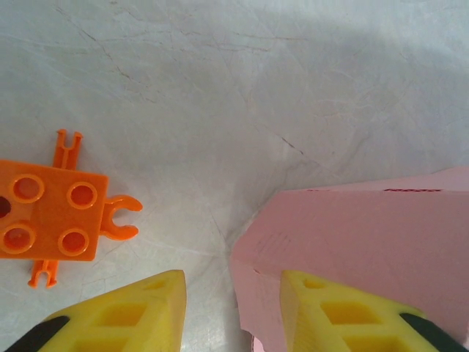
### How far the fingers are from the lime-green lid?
Not in this picture.

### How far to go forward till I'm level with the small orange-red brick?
1.3 cm.

